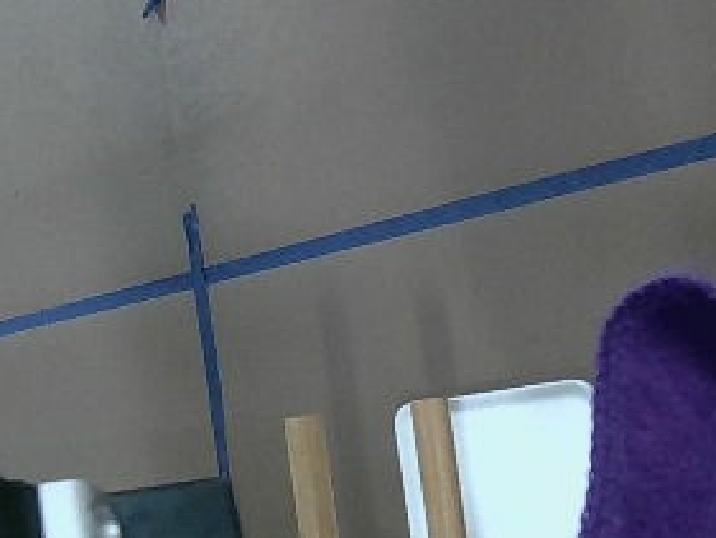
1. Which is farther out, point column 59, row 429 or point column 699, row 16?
Point column 59, row 429, by depth.
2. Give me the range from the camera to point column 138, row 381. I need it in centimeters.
Roughly 69.9 centimeters from the viewpoint.
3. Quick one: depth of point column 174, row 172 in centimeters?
It's 68.5 centimeters away.
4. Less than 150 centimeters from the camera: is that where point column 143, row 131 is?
Yes
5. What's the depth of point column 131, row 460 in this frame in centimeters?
70.2 centimeters or so.
